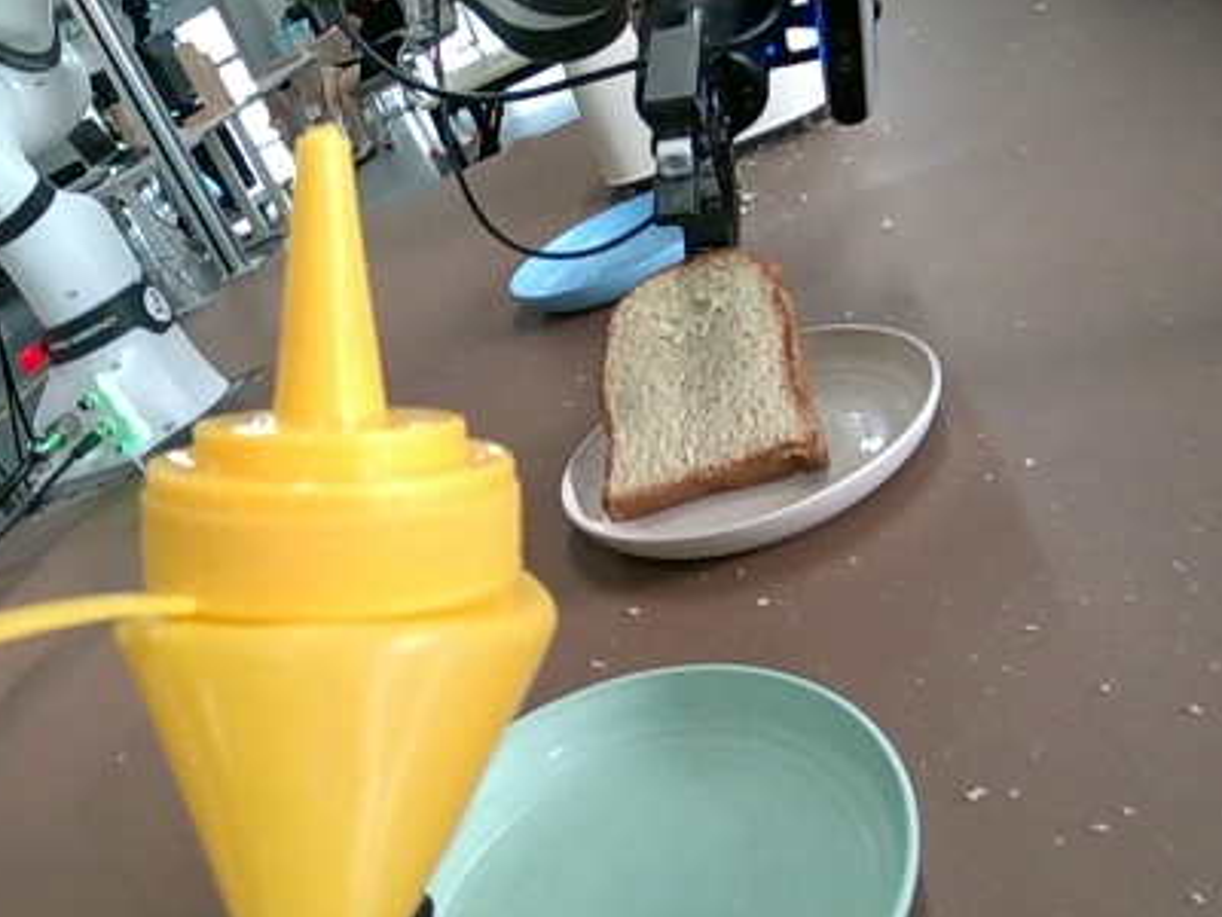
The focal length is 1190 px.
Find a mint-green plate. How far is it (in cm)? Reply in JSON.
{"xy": [673, 881], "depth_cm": 39.8}
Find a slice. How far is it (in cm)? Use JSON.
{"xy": [707, 395], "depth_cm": 60.4}
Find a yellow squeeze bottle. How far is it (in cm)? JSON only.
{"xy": [334, 698], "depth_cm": 10.7}
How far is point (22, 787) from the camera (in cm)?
68.9
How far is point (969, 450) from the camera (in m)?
0.54
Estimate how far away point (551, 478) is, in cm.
71.7
